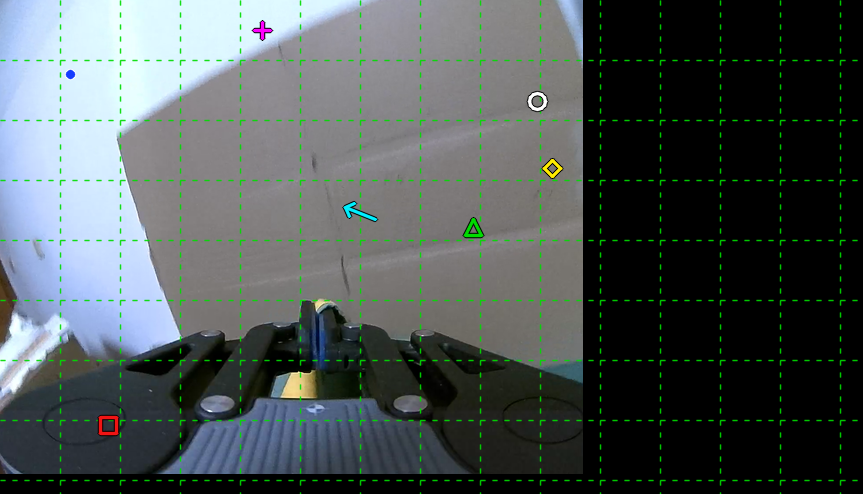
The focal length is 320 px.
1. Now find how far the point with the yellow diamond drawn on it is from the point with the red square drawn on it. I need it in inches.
Estimated: 20.9 in.
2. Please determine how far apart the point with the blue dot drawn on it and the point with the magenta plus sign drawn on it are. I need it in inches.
Approximately 27.4 in.
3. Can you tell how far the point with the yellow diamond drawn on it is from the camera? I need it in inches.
Around 14.3 in.
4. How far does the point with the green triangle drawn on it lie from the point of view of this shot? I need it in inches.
Depth: 17.3 in.
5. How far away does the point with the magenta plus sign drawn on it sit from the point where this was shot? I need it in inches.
It's 20.6 in away.
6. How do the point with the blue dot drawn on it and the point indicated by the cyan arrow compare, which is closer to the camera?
Looks like the point indicated by the cyan arrow.
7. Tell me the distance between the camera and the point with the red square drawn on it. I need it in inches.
Estimated at 1.8 in.
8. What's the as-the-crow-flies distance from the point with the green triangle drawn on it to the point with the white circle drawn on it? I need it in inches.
It's about 8.6 in.
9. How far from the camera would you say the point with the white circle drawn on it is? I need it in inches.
It's 13.7 in away.
